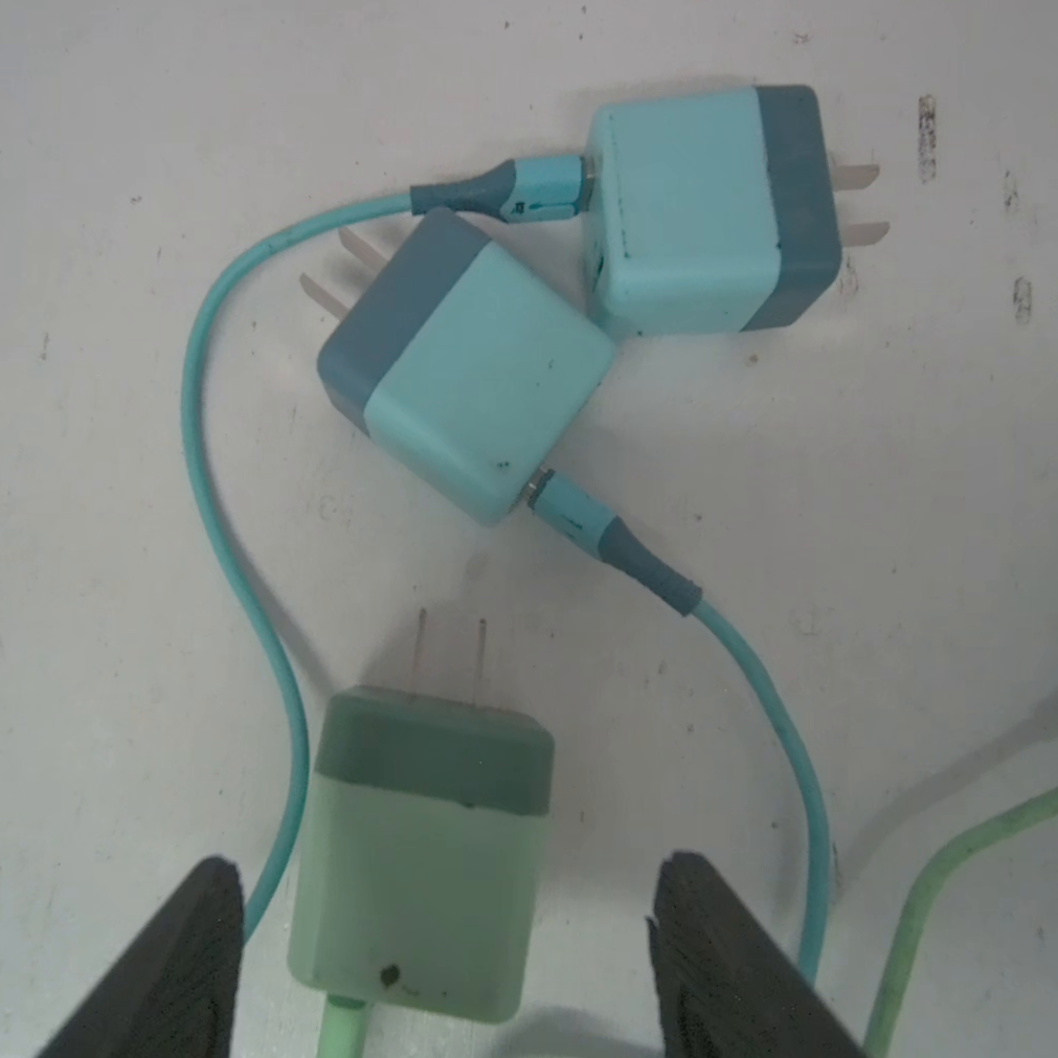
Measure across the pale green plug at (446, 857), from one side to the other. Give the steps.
Actual span ≈ 3.9 cm
Opposite edges: (304, 834), (538, 873)
Span in pixels = sqrt((538 - 304)^2 + (873 - 834)^2) = 237 px
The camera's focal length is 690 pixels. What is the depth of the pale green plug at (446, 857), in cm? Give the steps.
Distance from the camera = focal length * actual span / span in pixels = 690 * 3.9 / 237 = 11.4 cm
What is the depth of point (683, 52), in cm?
17.1
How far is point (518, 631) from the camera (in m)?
0.146
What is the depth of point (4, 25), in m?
0.182
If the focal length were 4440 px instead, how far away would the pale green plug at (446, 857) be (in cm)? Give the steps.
Distance from the camera = focal length * actual span / span in pixels = 4440 * 3.9 / 237 = 73.1 cm
